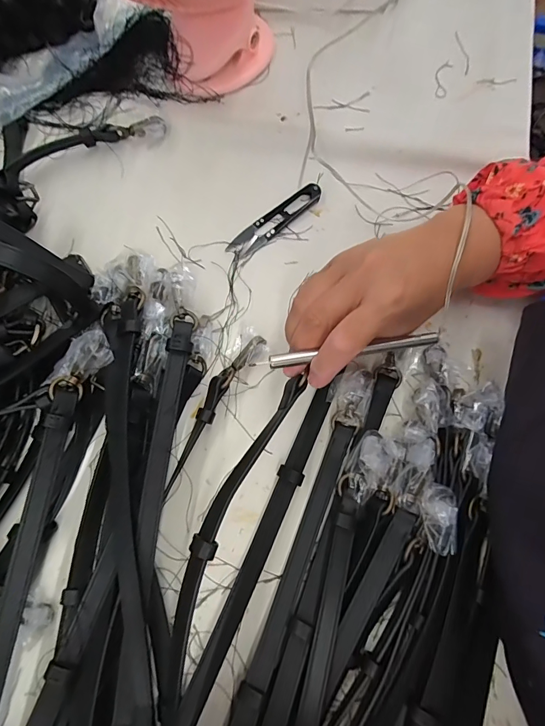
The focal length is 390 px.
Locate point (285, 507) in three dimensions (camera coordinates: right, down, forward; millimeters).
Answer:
(10, 116, 311)

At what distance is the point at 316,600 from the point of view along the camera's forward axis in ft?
0.927

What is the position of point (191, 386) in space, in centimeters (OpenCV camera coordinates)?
(-6.7, 2.0, 32.5)

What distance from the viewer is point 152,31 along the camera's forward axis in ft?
1.315

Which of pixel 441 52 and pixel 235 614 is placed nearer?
pixel 235 614

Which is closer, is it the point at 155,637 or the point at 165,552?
the point at 155,637

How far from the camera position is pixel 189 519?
1.015 ft

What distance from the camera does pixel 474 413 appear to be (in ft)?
1.007

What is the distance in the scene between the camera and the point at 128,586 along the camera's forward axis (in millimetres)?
272

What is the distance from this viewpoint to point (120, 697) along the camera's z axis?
0.267 meters

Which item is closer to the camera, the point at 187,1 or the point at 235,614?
the point at 235,614

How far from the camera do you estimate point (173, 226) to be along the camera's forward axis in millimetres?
367

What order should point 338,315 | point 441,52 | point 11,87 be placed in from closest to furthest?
point 338,315 < point 11,87 < point 441,52

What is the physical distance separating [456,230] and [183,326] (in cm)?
21.7

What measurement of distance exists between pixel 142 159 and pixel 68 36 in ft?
0.520

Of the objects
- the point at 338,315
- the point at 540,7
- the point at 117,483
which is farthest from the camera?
the point at 540,7

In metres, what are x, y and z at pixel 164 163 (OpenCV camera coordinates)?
(-0.105, -0.193, 0.382)

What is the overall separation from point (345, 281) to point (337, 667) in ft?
0.868

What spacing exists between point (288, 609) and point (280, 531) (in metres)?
0.054

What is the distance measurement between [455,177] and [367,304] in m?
0.230

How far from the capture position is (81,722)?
0.820ft

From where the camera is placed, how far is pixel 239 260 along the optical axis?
36.2 centimetres

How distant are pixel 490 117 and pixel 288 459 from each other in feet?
1.260
